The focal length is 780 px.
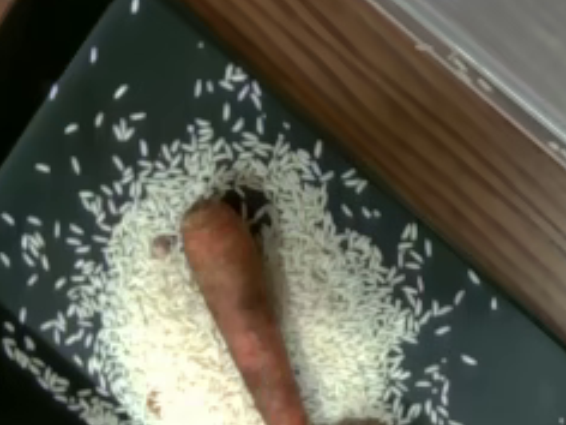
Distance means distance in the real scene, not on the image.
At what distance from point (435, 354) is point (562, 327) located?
0.168 ft

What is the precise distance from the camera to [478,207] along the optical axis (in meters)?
0.297

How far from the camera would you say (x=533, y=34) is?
0.283 m

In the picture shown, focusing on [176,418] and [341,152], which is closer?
[341,152]

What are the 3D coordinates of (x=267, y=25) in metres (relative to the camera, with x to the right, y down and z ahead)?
(-0.005, -0.072, 0.312)

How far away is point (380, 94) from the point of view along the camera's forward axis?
0.303 meters

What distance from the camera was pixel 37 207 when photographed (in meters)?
0.346

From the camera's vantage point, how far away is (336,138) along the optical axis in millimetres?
309

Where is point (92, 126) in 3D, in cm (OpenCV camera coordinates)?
(-7.6, -3.4, 33.4)

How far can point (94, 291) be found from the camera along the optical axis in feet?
1.122

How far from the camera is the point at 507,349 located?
299mm

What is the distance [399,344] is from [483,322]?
35 millimetres

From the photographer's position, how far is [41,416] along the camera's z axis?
1.156ft

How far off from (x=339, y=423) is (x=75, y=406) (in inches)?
4.72

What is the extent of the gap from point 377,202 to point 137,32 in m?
0.116

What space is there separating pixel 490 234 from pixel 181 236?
0.125m

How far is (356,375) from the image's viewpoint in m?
0.314

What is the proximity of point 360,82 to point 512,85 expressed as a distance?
5.7 cm

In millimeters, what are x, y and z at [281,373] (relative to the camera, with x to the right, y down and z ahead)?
(0, 64, 307)

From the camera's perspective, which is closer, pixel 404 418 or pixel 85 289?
pixel 404 418
